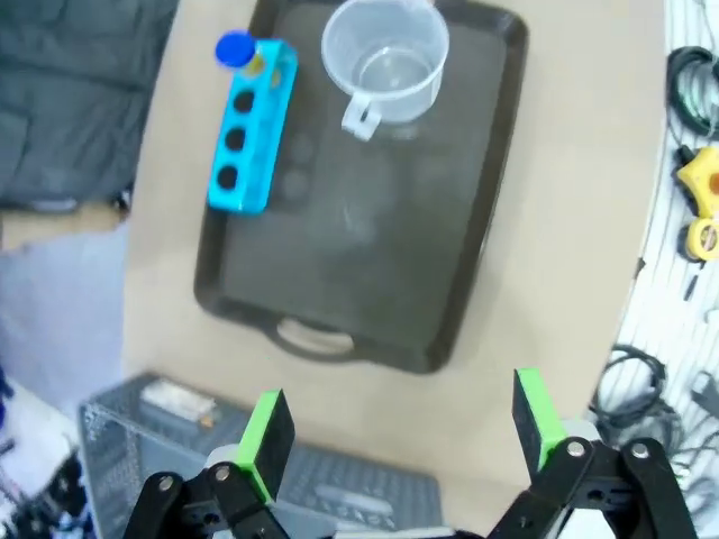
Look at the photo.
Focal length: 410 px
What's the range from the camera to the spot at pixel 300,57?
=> 15.4 in
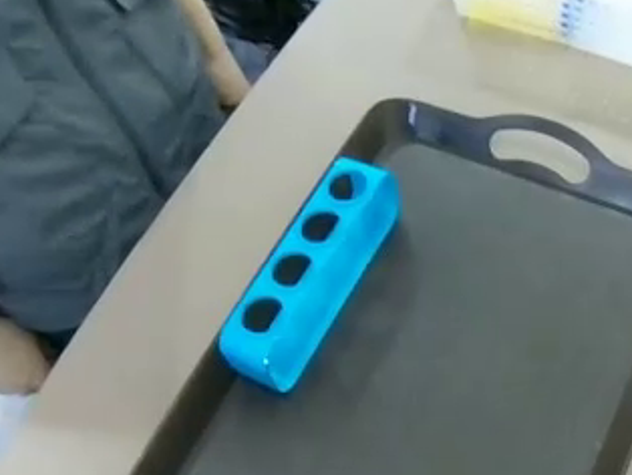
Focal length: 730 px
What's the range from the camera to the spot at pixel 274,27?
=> 76.5 in
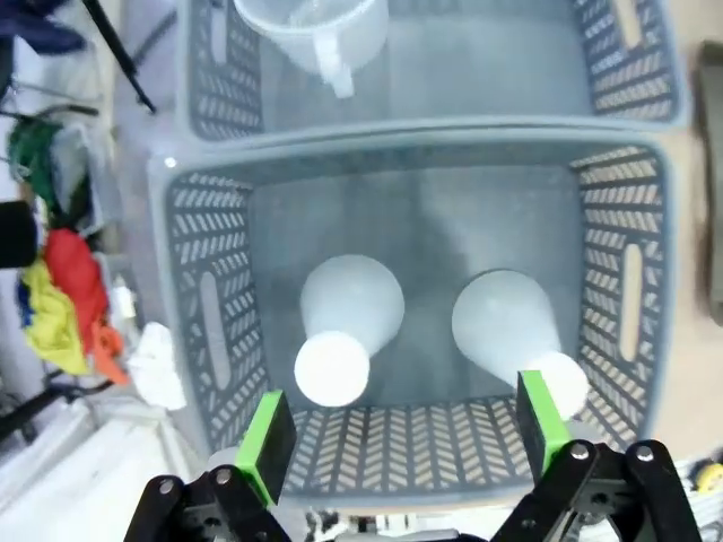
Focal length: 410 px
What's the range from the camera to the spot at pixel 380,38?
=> 11.0 in
